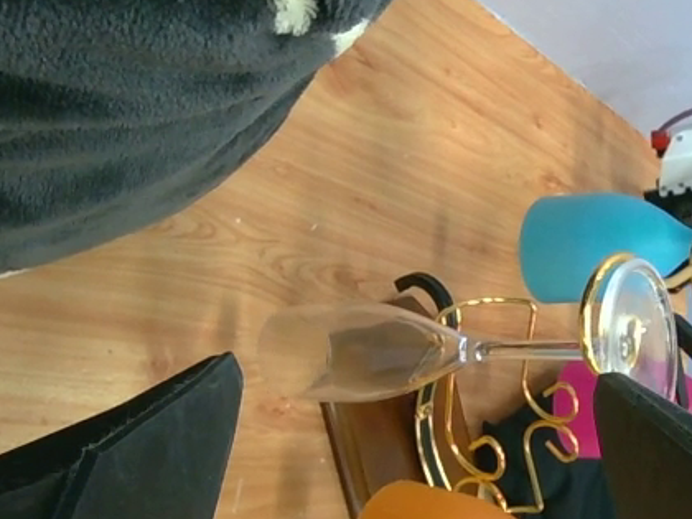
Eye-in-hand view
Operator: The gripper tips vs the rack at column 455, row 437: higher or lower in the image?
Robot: higher
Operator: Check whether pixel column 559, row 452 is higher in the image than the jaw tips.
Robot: no
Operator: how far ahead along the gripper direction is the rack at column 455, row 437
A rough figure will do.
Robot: 17 cm
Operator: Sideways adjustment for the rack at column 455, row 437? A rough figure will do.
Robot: right: 3 cm
